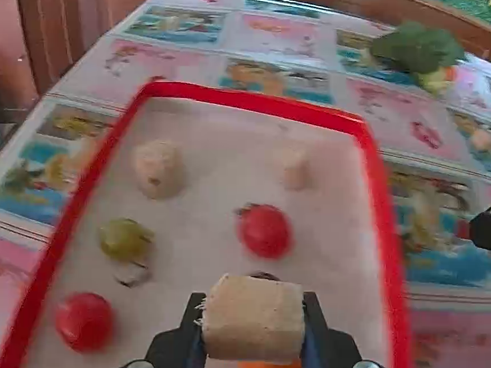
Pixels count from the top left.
How long would a straight line from the green fruit at 127,241 to the beige chunk at 250,318 be? Answer in millimeters.
Answer: approx. 115 millimetres
Estimate the beige chunk at 250,318's real width, not how big it looks in the image. Answer in millimeters.
Answer: approx. 30 millimetres
The green fruit or the red tomato at 83,315, which one's closer?
Answer: the red tomato
